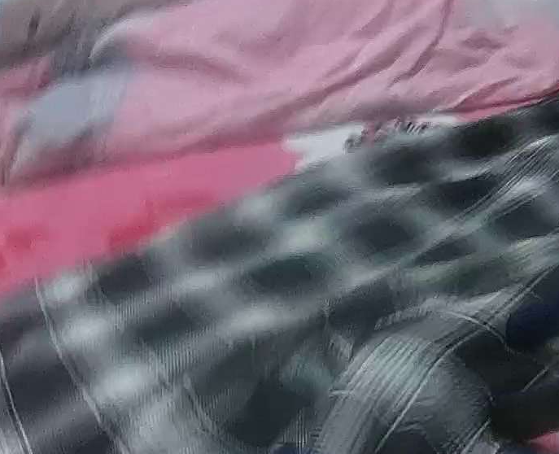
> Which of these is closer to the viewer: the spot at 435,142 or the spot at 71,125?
The spot at 435,142.
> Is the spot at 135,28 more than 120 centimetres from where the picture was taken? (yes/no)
No.
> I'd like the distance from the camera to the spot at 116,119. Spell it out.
Sixty-eight centimetres.
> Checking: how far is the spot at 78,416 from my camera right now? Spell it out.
Twenty-three centimetres.
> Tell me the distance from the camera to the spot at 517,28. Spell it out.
Seventy-nine centimetres.
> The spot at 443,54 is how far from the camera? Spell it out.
Seventy-three centimetres.
